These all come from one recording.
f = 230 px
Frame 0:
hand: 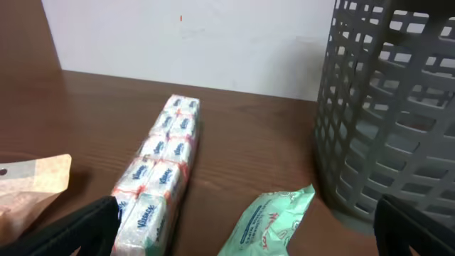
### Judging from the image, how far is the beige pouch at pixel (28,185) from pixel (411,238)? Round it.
0.34 meters

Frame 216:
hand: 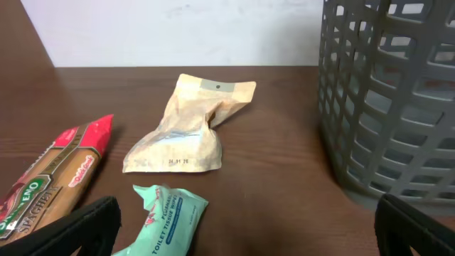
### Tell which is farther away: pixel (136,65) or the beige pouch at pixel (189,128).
pixel (136,65)

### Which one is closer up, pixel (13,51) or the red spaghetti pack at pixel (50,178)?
the red spaghetti pack at pixel (50,178)

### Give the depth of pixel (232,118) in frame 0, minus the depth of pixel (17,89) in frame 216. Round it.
-0.13 meters

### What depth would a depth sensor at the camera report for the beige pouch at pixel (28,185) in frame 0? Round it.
0.26 meters

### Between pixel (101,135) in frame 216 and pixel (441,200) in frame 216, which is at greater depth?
pixel (101,135) in frame 216

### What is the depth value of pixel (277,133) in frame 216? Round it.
0.38 meters

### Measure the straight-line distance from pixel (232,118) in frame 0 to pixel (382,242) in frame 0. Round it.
0.35 meters

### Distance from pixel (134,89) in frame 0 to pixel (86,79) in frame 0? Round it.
0.16 meters

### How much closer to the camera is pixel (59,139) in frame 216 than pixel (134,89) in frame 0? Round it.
0.20 meters

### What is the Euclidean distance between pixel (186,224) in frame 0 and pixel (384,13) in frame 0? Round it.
0.26 meters

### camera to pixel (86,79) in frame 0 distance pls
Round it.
0.58 meters

